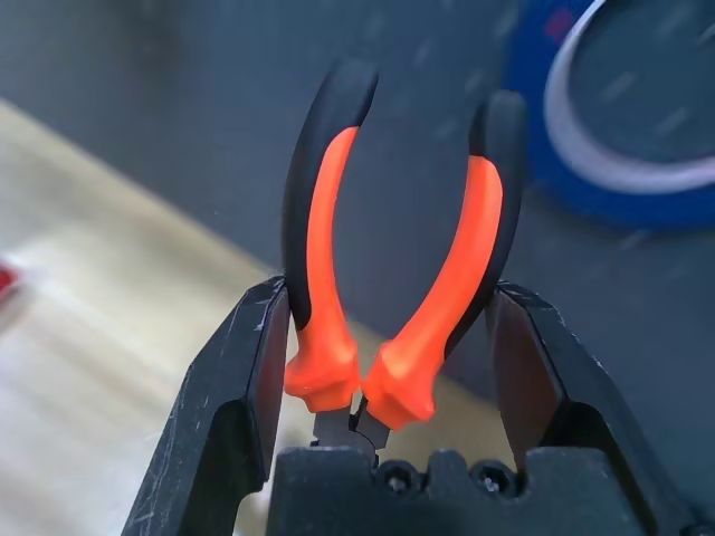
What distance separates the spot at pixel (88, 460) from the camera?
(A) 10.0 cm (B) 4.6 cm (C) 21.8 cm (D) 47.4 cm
C
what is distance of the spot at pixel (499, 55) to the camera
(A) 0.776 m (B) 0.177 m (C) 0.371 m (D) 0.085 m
B
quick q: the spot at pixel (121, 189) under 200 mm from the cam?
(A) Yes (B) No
B
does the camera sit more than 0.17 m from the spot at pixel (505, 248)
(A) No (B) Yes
A
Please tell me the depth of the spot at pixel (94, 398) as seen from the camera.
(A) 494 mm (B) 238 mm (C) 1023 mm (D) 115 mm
B
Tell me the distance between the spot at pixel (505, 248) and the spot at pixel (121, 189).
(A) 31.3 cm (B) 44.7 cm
A
